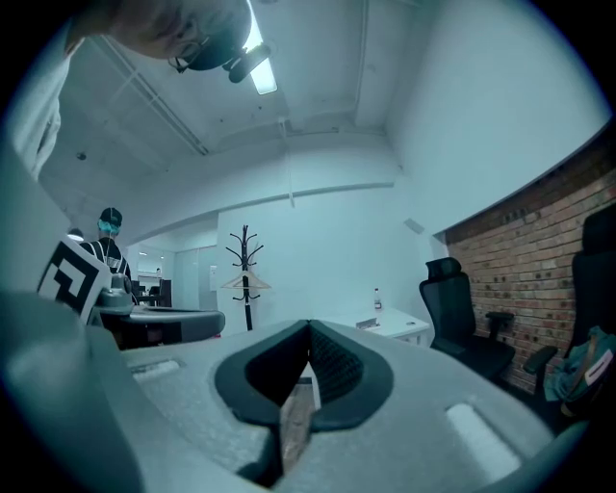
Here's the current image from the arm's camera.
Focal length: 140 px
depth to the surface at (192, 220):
75 inches
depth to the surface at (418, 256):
56 inches
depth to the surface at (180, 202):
77 inches
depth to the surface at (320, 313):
56 inches
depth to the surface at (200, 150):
79 inches
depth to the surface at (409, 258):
56 inches
